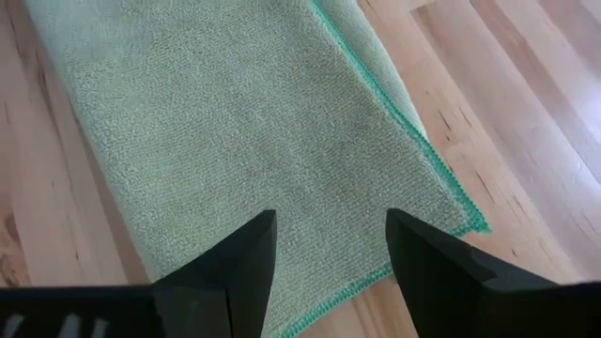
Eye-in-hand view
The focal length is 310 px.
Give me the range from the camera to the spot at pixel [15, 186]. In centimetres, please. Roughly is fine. 17 centimetres
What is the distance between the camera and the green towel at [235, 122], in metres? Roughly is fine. 0.18 metres
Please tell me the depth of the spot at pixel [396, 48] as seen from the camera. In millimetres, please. 202 millimetres
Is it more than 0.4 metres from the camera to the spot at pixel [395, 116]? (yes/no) no
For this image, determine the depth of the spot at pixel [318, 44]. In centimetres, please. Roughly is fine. 20 centimetres
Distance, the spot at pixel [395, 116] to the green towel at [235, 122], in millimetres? 98 millimetres
